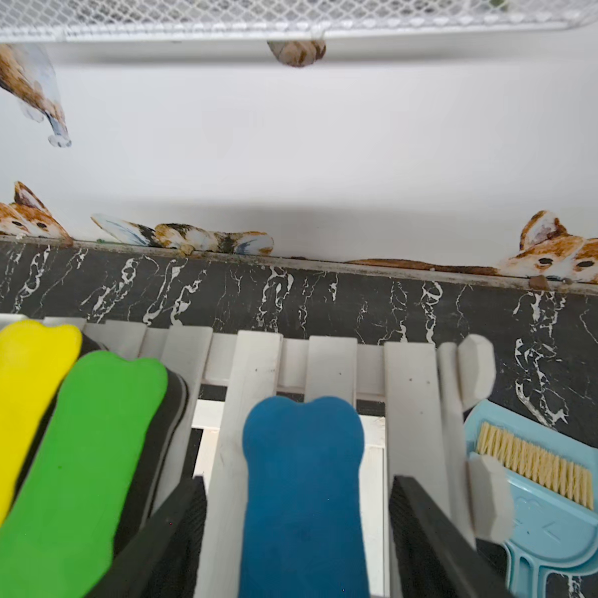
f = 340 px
Tell me how far the end effector's fingertips are from the blue eraser at (301, 445). I need it in mm.
13 mm
